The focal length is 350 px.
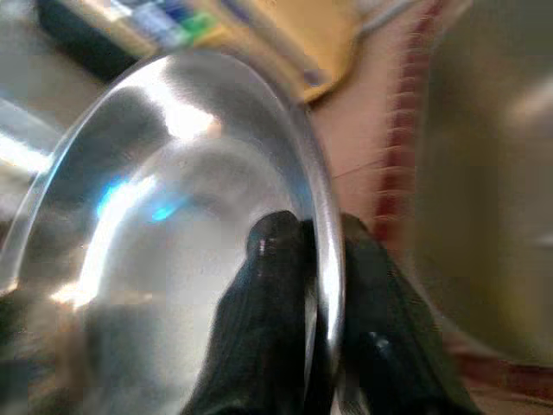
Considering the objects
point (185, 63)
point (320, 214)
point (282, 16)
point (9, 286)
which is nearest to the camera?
point (320, 214)

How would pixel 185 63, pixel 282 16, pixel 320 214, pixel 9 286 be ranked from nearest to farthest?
pixel 320 214, pixel 185 63, pixel 9 286, pixel 282 16

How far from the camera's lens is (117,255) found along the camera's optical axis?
175mm

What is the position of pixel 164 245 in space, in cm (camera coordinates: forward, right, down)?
(16.1, -5.1, 2.0)

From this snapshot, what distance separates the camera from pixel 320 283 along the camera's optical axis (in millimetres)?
66

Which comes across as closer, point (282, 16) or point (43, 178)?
point (43, 178)

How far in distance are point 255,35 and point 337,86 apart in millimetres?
99

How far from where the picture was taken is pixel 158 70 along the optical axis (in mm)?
146

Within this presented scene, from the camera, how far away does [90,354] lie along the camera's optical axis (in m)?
0.159

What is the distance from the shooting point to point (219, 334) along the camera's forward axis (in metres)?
0.061

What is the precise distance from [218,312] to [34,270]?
0.148 meters

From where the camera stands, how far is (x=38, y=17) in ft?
1.190

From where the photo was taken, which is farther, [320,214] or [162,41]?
[162,41]

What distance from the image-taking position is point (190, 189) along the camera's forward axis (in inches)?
6.20

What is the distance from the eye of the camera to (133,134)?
170mm

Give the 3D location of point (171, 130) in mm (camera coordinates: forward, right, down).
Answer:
(165, -49, -35)

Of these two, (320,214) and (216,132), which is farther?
(216,132)

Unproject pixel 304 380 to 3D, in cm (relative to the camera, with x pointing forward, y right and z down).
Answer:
(6.4, 0.6, 3.3)

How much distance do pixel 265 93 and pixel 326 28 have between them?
0.926 feet

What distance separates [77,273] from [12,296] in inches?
1.08

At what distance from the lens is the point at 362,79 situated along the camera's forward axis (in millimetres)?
317

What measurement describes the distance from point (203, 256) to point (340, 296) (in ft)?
0.293

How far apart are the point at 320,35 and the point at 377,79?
0.077 metres
